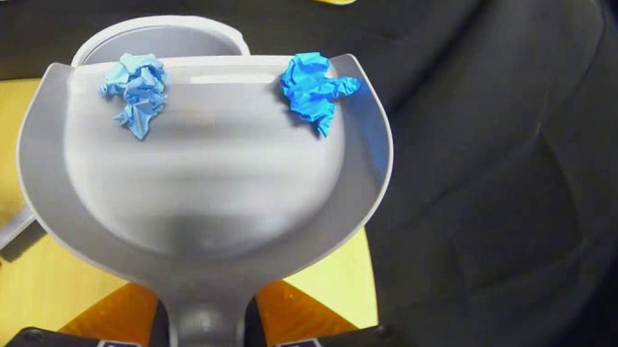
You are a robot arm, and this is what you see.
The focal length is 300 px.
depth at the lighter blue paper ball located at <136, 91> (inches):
6.0
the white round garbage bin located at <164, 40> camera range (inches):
15.0
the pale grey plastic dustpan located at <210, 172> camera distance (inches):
6.5
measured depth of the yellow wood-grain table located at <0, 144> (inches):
13.2
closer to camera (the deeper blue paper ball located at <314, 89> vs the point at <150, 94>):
point at <150, 94>
